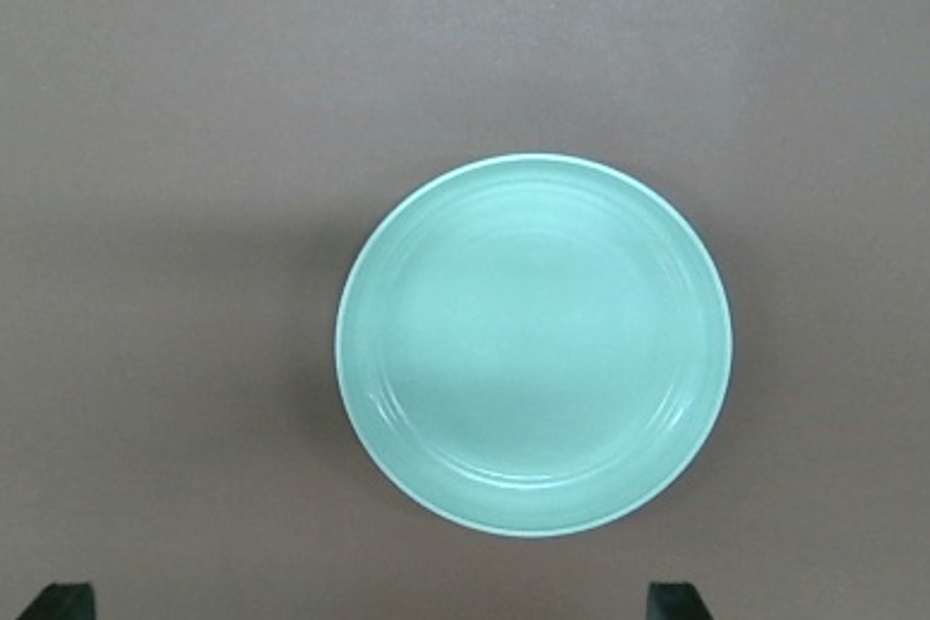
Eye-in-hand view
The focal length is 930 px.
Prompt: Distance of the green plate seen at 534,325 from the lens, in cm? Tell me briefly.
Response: From the lens, the green plate seen at 534,325 is about 48.3cm away.

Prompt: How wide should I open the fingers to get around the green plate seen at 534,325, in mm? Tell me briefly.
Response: The estimated width of the green plate seen at 534,325 is 197mm.

